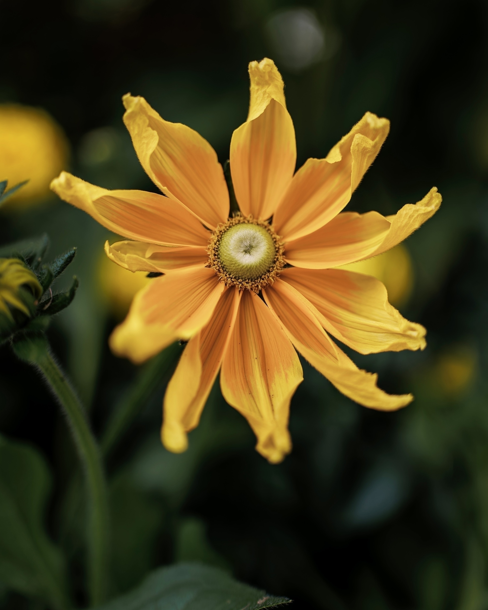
the green stem seen at column 85, row 457 width estimate: 6 mm
the orange-yellow petal seen at column 262, row 376 depth from viewpoint: 241 mm
object width the orange-yellow petal seen at column 262, row 376: 21 mm
